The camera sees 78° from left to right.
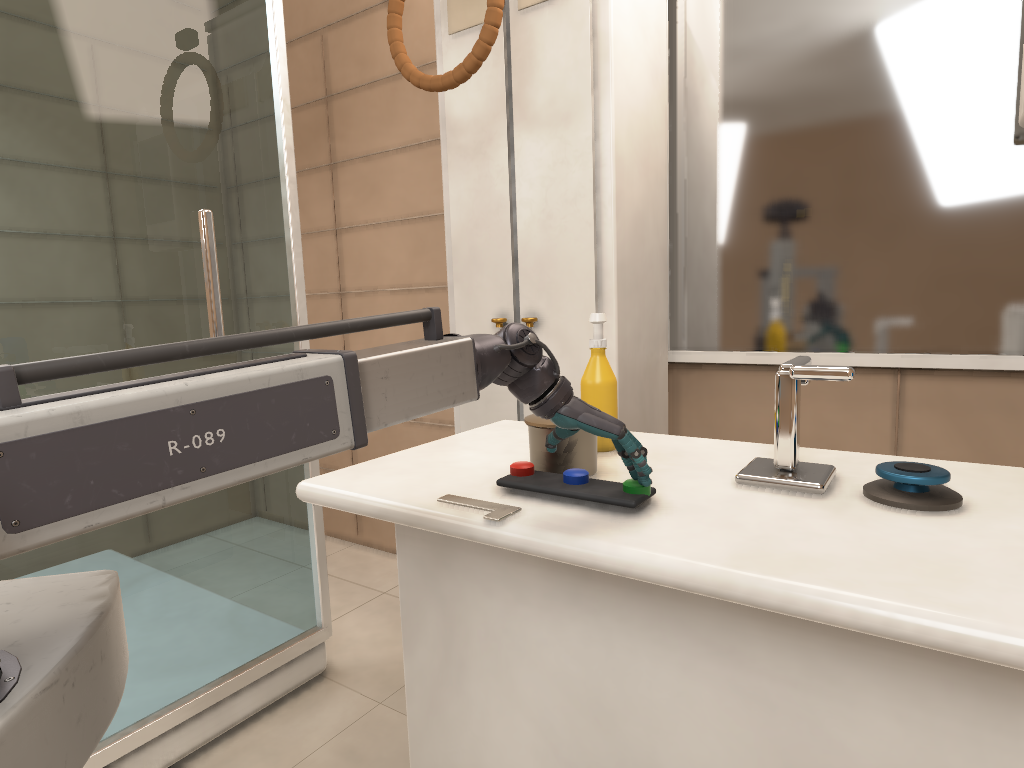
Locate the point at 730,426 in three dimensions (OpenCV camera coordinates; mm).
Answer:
(668, 130, 1925)

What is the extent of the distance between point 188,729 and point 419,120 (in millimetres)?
2141

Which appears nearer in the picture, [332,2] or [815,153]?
[815,153]

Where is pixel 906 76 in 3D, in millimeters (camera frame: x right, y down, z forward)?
(958, -746, 1527)

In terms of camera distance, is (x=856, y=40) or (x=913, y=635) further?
(x=856, y=40)

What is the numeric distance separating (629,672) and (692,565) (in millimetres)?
277

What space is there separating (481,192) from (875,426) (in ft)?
4.09

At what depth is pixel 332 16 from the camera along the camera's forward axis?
2.65 metres

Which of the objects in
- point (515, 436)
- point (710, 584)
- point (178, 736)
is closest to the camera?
point (710, 584)

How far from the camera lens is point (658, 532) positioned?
2.634 ft

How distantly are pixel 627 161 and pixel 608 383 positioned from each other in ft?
2.24

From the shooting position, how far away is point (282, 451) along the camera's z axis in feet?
1.80

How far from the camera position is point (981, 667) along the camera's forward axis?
2.140ft

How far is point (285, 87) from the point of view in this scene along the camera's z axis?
5.631 ft

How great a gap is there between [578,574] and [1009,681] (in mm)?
496

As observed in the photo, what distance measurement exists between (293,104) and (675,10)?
1812mm

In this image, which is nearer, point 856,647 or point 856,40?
point 856,647

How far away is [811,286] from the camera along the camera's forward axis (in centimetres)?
170.5

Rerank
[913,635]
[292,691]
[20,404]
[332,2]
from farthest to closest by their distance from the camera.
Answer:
[332,2] → [292,691] → [913,635] → [20,404]

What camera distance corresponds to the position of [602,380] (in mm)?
1208

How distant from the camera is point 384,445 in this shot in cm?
280.9

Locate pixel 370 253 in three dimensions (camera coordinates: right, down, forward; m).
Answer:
(-0.608, -0.561, 2.705)

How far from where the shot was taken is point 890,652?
699mm
